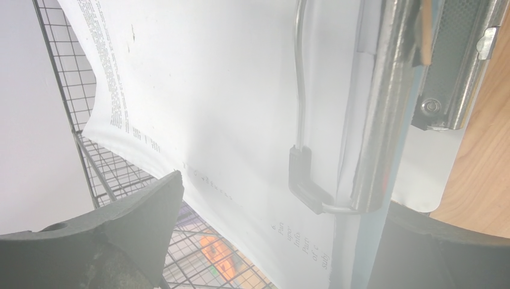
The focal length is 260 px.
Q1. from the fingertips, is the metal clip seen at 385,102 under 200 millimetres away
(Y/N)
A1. Y

